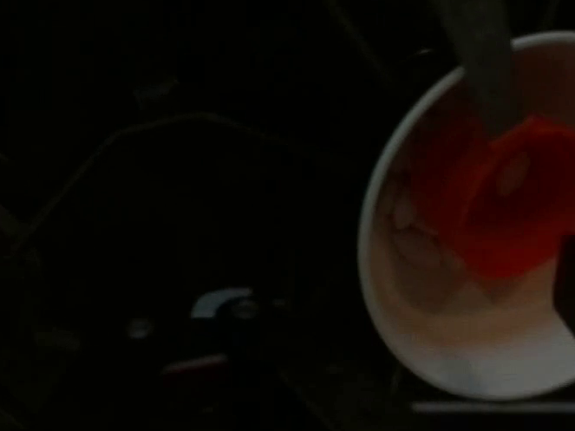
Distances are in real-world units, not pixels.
What distance separates pixel (x=527, y=251) from pixel (x=212, y=114)? A rough figure will do.
12 cm
What distance separates pixel (x=46, y=382) from pixel (x=20, y=255)? A rough figure will do.
6 cm
What distance separates pixel (x=164, y=120) from pixel (x=144, y=88)? A rough figure will do.
2 cm
Tell me how far into the scene pixel (x=527, y=251) sits, measured from the camera. A rough figure will do.
20 cm
I want to know how far pixel (x=164, y=120) is from the camera. A rough figure will do.
23 cm
Give the range difference of pixel (x=212, y=114) relative to pixel (x=488, y=413). A rough figure will do.
13 cm
